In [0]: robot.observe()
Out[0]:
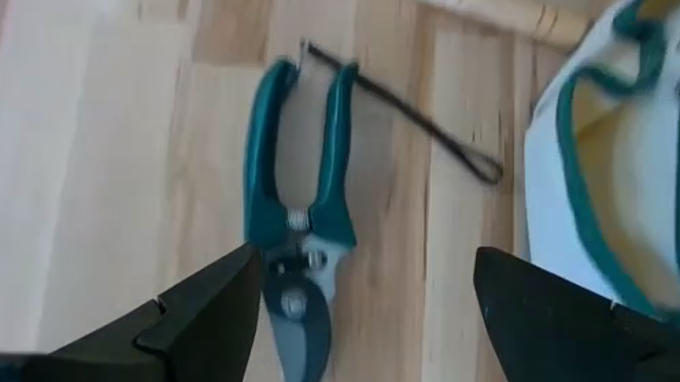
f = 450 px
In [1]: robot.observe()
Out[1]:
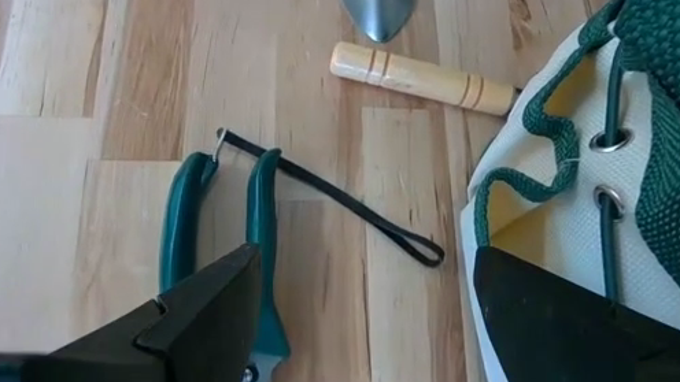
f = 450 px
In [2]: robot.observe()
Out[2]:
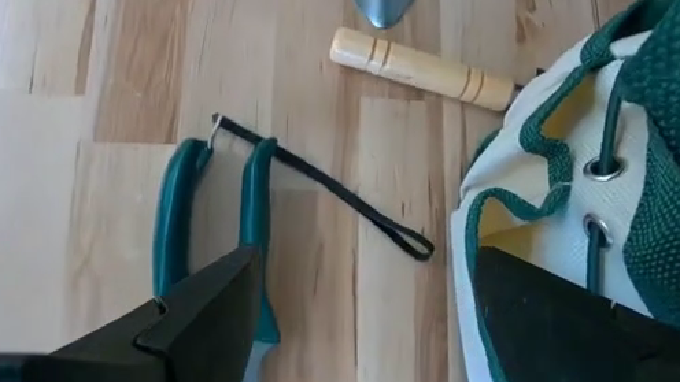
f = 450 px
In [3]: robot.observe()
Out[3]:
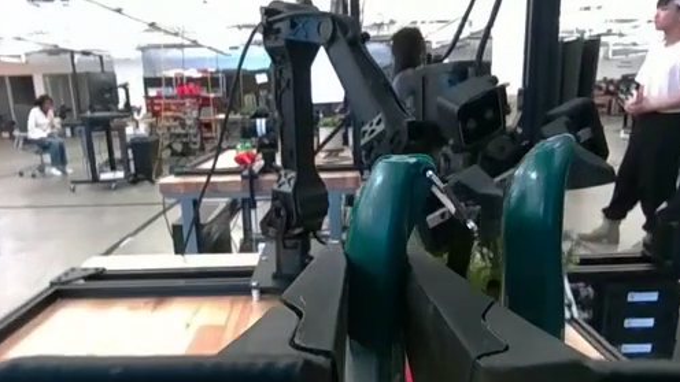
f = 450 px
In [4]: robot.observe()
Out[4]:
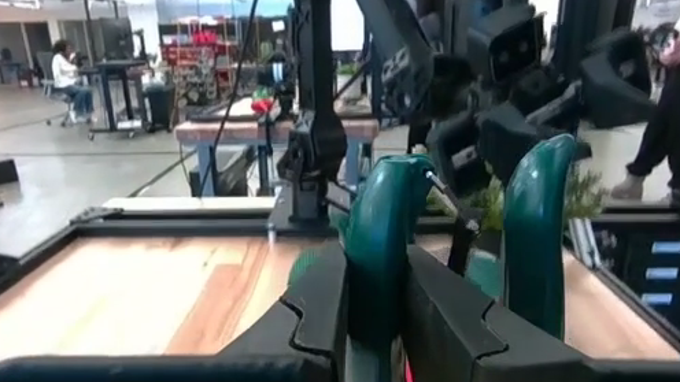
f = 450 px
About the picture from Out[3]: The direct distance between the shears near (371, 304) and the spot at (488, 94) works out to 33.5 centimetres.
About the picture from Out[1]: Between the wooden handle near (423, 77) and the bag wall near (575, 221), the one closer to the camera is the bag wall.
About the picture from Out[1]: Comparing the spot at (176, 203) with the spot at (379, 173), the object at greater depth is the spot at (379, 173).
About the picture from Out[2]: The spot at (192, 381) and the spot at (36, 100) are 19.7 centimetres apart.
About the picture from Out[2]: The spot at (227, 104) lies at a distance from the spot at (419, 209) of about 10.8 centimetres.
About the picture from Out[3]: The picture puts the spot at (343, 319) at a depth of 7.4 centimetres.
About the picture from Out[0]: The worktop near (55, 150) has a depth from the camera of 21.4 centimetres.
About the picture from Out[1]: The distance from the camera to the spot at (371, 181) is 22.2 centimetres.
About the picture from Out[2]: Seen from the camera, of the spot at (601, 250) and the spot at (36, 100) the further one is the spot at (36, 100).
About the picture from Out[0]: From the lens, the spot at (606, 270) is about 12.4 centimetres away.
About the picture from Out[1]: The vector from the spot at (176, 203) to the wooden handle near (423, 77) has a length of 13.5 centimetres.
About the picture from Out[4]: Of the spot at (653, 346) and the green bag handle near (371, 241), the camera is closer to the green bag handle near (371, 241).
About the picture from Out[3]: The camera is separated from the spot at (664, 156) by 278.1 centimetres.
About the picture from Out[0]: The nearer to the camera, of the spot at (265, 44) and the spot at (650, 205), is the spot at (650, 205).
